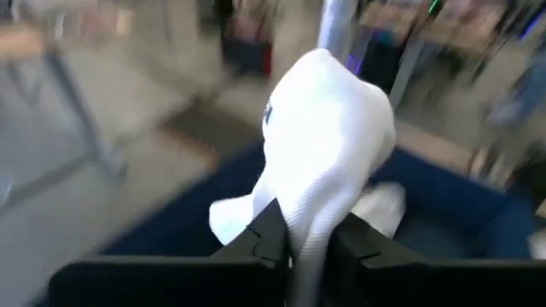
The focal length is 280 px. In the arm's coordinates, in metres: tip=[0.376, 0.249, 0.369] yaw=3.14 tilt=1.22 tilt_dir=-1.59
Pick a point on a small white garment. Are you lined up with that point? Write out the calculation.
Small white garment: at (328, 124)
Going straight down, the gripper lands at: (300, 204)
Error right in the image ≈ 0.006 m
Error up in the image ≈ 0.003 m
Image right, in the arm's axes = (cos(yaw), sin(yaw)) = (cos(3.14), sin(3.14)) = (-1.000, 0.002)
Image up, in the arm's axes = (-sin(yaw), cos(yaw)) = (-0.002, -1.000)
Move = error right × image right + error up × image up = 0.006 × (-1.000, 0.002) + 0.003 × (-0.002, -1.000) = (-0.006, -0.003) m
Goal = tip + move = (0.376, 0.249) + (-0.006, -0.003) = (0.370, 0.246) m
Distance to move = √((-0.006)² + (-0.003)²) = 0.007 m
Lined up (within 0.02 m)? 0.007 < 0.02, so yes
